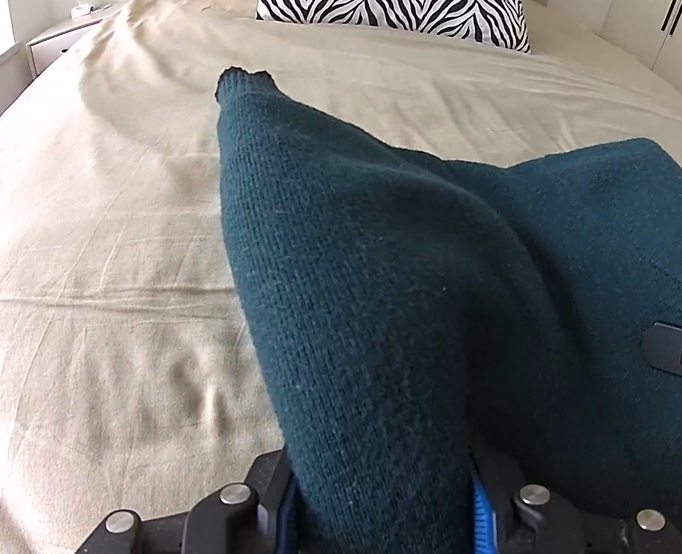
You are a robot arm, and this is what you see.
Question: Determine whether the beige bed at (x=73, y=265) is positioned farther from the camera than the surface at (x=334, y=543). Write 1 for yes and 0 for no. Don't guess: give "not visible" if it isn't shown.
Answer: 1

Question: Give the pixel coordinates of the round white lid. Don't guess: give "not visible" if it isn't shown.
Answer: not visible

